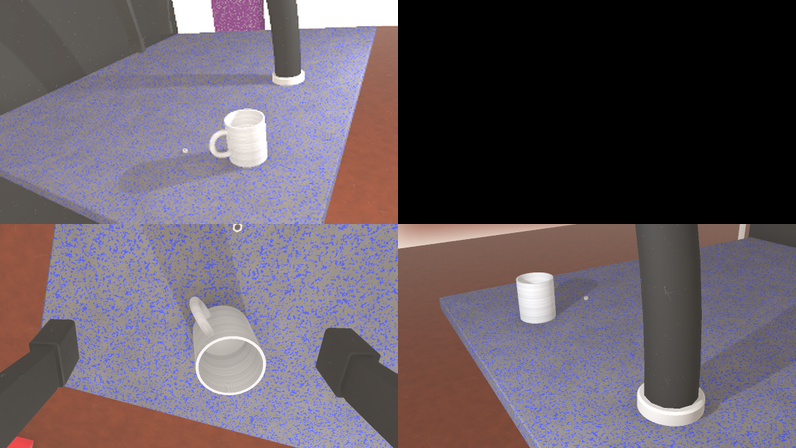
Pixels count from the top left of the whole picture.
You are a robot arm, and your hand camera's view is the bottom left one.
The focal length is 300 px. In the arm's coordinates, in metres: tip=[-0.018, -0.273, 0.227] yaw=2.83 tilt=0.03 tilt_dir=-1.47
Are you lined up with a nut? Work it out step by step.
Nut: pixel (240, 228)
Going straight down, the gripper lands at: (186, 238)
Error right in the image ~ 0.058 m
Error up in the image ~ 0.013 m
Image right, in the arm's axes = (cos(yaw), sin(yaw)) = (cos(2.83), sin(2.83)) = (-0.952, 0.307)
Image up, in the arm's axes = (-sin(yaw), cos(yaw)) = (-0.307, -0.952)
Move = error right * image right + error up * image up = 0.058 * (-0.952, 0.307) + 0.013 * (-0.307, -0.952) = (-0.059, 0.005) m
Target = tip + move = (-0.018, -0.273) + (-0.059, 0.005) = (-0.077, -0.268) m
Length of the move = sqrt((-0.059)**2 + 0.005**2) = 0.059 m
Lined up (within 0.02 m)? 0.059 >= 0.02, so no
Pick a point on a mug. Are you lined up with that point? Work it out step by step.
Mug: pixel (226, 356)
Going straight down, the gripper lands at: (186, 238)
Error right in the image ~ 0.057 m
Error up in the image ~ -0.148 m
Image right, in the arm's axes = (cos(yaw), sin(yaw)) = (cos(2.83), sin(2.83)) = (-0.952, 0.307)
Image up, in the arm's axes = (-sin(yaw), cos(yaw)) = (-0.307, -0.952)
Move = error right * image right + error up * image up = 0.057 * (-0.952, 0.307) + (-0.148) * (-0.307, -0.952) = (-0.009, 0.158) m
Target = tip + move = (-0.018, -0.273) + (-0.009, 0.158) = (-0.027, -0.115) m
Length of the move = sqrt((-0.009)**2 + 0.158**2) = 0.158 m
Lined up (within 0.02 m)? 0.158 >= 0.02, so no
